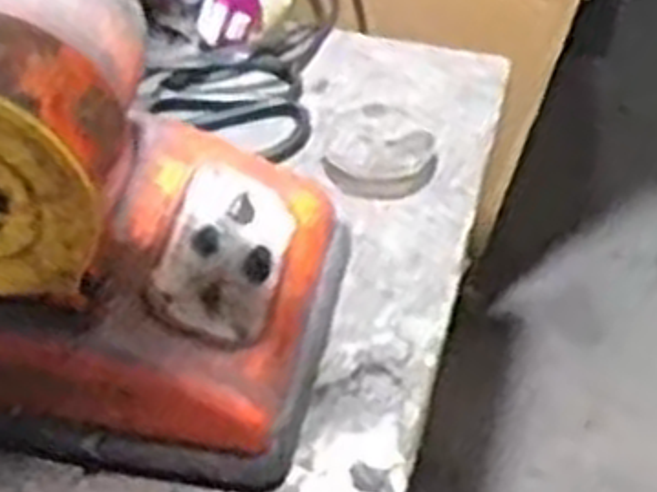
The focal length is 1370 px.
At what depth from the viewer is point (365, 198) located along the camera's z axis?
2.823ft

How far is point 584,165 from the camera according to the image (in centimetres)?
142.9

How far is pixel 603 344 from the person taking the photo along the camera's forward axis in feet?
4.202

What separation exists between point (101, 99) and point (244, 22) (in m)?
0.334

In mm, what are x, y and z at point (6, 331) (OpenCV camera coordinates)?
(-163, 43, 700)

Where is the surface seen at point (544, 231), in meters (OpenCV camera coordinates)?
(0.223, -0.015, 1.416)

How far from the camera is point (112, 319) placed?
0.687 meters

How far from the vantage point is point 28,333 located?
2.282ft

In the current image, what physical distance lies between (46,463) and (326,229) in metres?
0.205

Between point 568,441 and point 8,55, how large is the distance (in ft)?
2.428

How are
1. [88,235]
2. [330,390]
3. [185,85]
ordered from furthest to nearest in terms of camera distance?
[185,85] → [330,390] → [88,235]

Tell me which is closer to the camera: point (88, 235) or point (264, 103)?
point (88, 235)

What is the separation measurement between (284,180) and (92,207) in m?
0.190

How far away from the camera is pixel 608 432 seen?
1220 mm

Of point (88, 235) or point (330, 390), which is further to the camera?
point (330, 390)

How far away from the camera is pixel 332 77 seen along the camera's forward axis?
3.107ft

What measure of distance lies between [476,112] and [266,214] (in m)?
0.222

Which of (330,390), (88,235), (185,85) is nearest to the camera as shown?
(88,235)

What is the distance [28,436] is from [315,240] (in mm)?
189

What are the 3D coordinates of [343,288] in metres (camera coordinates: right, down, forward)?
(0.009, 0.025, 0.817)

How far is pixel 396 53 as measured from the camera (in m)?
0.974

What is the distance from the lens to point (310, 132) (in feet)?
2.965

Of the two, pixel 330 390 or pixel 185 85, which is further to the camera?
pixel 185 85
